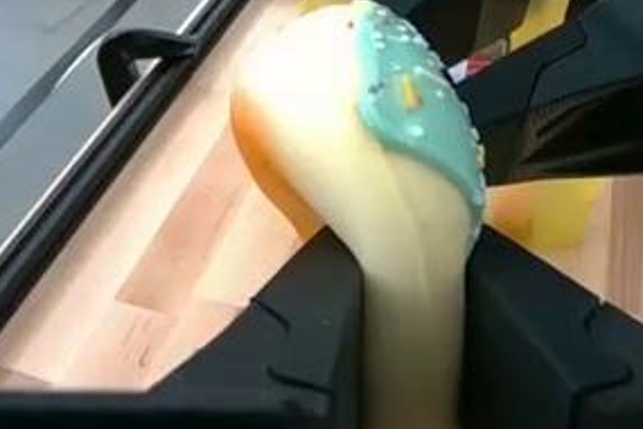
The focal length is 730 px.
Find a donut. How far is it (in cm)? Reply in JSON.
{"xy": [366, 184], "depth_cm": 8.1}
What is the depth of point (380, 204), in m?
0.080
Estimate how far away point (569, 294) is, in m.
0.076
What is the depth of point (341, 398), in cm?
6.3
